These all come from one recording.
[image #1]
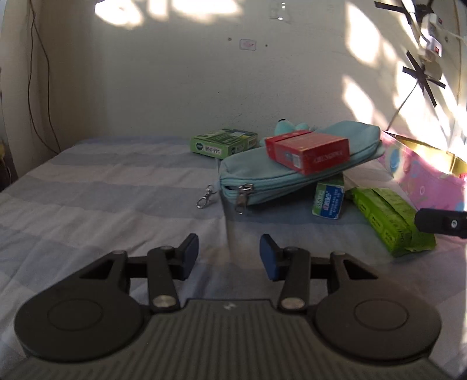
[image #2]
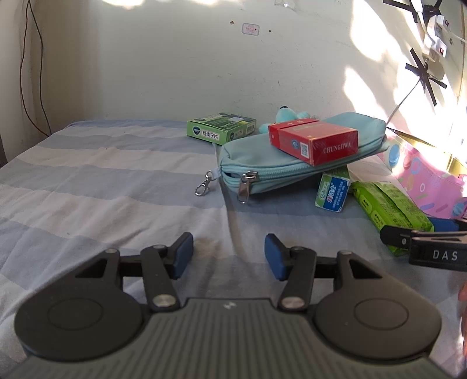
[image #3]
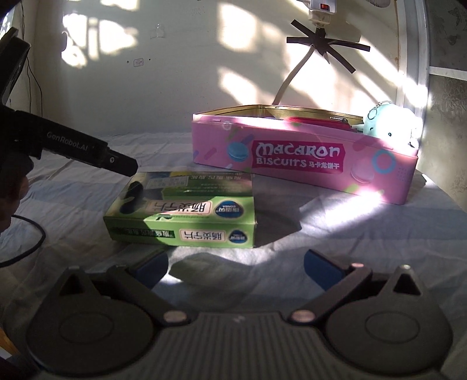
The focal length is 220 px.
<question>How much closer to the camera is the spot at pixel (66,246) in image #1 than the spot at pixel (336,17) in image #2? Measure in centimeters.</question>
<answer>12.9</answer>
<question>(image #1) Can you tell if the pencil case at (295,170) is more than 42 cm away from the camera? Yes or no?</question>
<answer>no</answer>
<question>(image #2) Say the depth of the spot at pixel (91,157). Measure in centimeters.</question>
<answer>27.2</answer>
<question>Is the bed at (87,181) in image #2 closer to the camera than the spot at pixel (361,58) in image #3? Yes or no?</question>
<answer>yes</answer>
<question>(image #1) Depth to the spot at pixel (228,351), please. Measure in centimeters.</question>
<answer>4.3</answer>
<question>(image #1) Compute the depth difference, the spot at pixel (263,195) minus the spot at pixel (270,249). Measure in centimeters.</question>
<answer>11.4</answer>
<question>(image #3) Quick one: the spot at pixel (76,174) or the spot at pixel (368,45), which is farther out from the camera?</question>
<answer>spot at pixel (368,45)</answer>
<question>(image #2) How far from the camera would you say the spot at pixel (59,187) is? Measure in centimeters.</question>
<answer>20.4</answer>
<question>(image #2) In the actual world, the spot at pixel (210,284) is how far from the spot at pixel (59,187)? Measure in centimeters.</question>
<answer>21.1</answer>
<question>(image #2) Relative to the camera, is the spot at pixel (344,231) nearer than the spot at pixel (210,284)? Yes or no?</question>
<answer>no</answer>
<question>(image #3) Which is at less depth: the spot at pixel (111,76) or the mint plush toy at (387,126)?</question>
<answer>mint plush toy at (387,126)</answer>
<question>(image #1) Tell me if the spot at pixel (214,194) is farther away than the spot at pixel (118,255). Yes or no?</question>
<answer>yes</answer>
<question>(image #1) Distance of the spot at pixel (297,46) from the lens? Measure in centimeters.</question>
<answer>39.3</answer>
